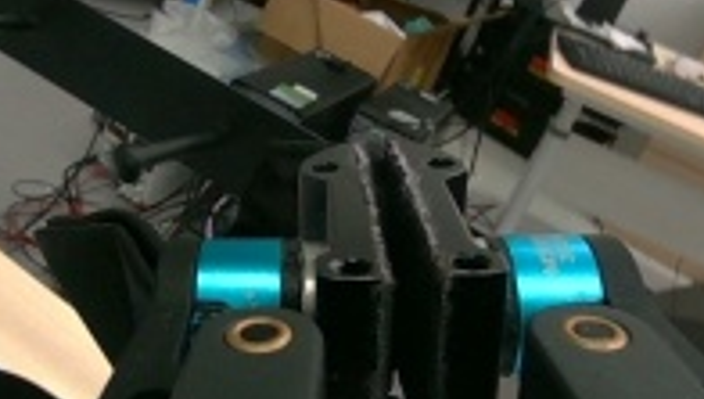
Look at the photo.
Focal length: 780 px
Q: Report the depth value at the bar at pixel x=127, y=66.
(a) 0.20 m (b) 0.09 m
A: a
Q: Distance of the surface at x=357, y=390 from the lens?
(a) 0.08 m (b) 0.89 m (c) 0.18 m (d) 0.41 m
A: a
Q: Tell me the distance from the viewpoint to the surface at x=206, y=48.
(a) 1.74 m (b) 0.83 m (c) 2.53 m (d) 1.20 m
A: c
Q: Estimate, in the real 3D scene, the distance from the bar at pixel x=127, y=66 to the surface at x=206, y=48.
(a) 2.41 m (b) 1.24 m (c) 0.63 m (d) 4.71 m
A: a
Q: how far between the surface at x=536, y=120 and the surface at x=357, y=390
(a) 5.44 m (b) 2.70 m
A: b
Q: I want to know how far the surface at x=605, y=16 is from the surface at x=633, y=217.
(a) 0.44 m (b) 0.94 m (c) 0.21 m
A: a
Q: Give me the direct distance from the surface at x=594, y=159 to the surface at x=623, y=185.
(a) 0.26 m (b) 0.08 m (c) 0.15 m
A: b
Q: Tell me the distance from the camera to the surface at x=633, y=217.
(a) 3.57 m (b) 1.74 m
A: b
